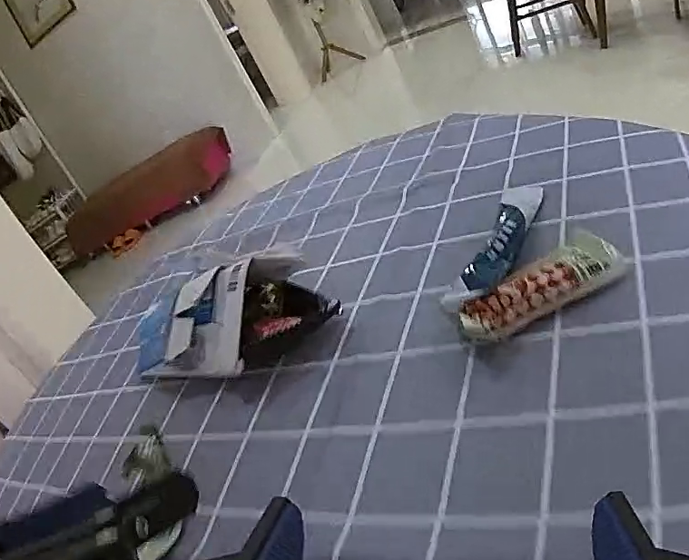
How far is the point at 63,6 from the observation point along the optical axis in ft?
9.115

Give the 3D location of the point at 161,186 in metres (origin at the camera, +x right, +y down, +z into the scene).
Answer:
(-1.031, -0.539, 2.987)

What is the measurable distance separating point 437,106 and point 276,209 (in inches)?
93.45

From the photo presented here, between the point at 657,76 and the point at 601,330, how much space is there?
7.390ft

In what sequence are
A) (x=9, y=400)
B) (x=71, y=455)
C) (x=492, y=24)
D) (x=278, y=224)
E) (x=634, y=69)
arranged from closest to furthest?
(x=71, y=455)
(x=278, y=224)
(x=9, y=400)
(x=634, y=69)
(x=492, y=24)

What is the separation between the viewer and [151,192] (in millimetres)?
3023

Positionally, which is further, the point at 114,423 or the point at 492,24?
the point at 492,24

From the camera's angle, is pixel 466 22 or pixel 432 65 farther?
pixel 466 22

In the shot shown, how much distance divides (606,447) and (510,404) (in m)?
0.038

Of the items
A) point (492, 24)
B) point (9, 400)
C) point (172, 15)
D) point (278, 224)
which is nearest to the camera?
point (278, 224)

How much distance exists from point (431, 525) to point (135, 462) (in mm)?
165

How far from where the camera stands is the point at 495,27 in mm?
3372

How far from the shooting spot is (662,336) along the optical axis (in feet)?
0.544

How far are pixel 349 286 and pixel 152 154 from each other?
10.903 ft

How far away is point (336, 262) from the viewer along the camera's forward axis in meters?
0.312

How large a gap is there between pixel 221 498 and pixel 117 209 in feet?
10.629

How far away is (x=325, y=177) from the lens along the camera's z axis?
0.427 metres

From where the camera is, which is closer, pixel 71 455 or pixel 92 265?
pixel 71 455

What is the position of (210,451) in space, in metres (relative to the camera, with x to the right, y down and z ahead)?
(-0.062, 0.074, 0.236)

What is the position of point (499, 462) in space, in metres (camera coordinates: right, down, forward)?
(0.047, 0.056, 0.161)

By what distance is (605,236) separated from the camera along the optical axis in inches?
8.68

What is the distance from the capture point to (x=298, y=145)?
122.82 inches

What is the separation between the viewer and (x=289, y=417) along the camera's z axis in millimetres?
228
